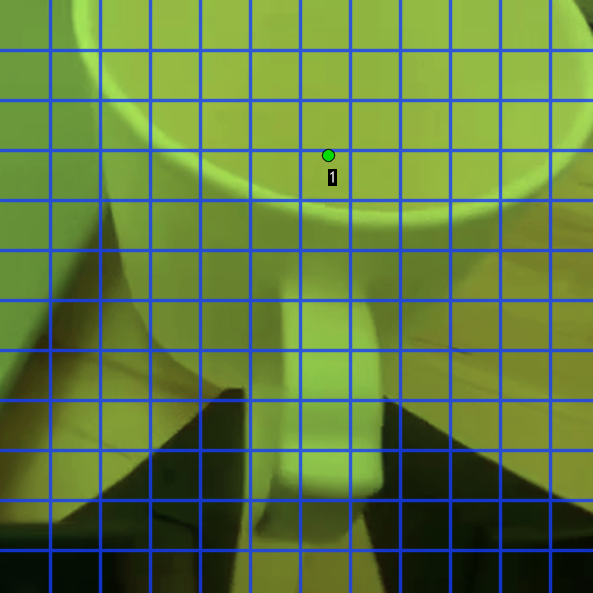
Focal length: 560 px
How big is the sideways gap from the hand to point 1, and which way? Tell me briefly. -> About 0.012 m right.
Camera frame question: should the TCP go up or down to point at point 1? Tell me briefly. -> Needs to go up.
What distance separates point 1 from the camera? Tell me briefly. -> I'd estimate 0.154 m.
